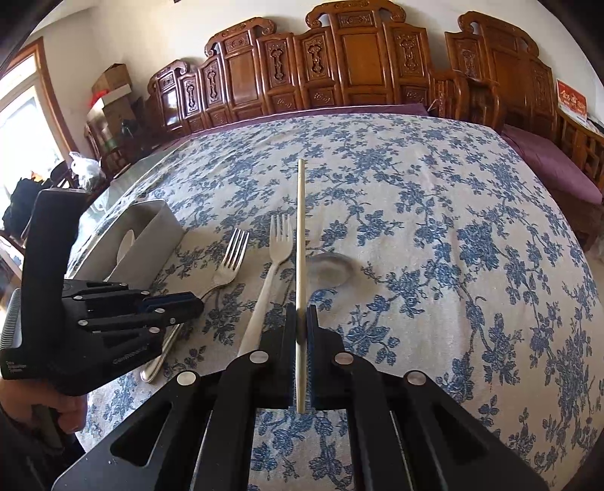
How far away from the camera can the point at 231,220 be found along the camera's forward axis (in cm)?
28.9

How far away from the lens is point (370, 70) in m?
0.85

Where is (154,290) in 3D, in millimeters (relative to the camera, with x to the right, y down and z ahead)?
(-173, 42, 233)

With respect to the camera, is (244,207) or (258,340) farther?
(244,207)

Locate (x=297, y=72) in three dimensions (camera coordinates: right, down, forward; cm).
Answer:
(-1.8, -99.0, 97.7)

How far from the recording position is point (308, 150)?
1.280 ft

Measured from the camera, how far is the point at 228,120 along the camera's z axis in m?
1.28

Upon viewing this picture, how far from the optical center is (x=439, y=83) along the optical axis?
597 mm

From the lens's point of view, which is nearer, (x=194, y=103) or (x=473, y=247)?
(x=473, y=247)

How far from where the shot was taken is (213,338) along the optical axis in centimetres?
17.9

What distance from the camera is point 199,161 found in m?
0.51

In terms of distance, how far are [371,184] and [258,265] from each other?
0.17 m

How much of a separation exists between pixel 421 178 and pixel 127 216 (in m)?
0.44

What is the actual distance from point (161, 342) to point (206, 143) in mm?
635

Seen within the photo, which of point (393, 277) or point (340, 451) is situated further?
point (393, 277)

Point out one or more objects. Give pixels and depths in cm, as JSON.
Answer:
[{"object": "white chopstick", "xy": [301, 234], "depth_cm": 15.9}, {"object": "metal fork", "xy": [227, 264], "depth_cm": 23.5}]

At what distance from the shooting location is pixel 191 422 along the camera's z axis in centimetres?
5.2

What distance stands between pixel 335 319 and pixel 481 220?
0.20 m
